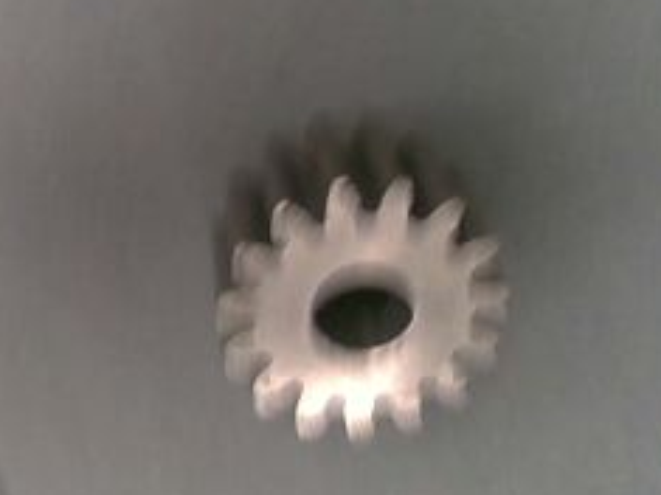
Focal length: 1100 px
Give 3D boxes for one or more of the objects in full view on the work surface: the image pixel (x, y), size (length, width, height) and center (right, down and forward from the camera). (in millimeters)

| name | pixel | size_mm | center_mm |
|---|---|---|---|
| small metal gear | [355, 293] | [41, 40, 27] | [3, 3, 174] |

